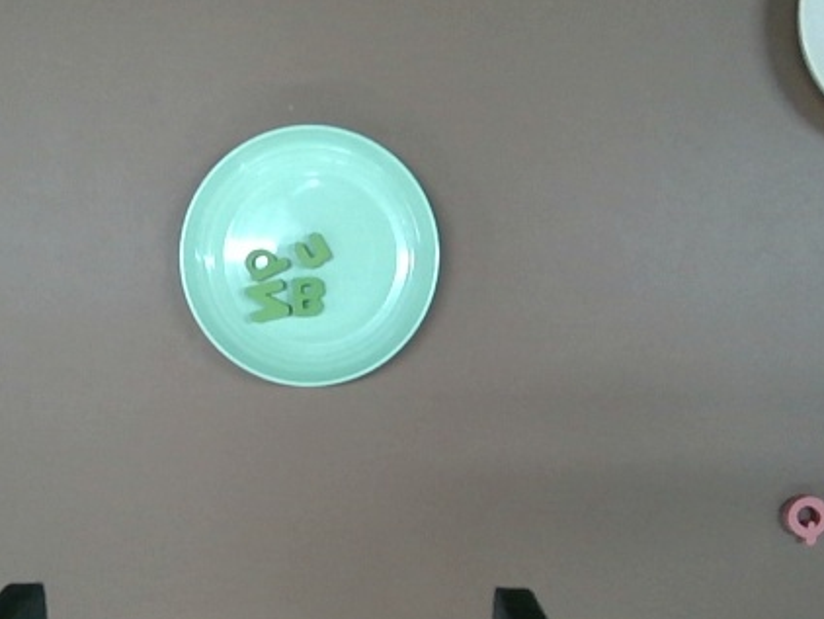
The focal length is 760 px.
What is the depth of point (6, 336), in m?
0.619
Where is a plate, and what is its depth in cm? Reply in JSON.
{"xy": [307, 237], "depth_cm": 60.0}
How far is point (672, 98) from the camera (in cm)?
58.8
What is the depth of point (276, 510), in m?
0.619
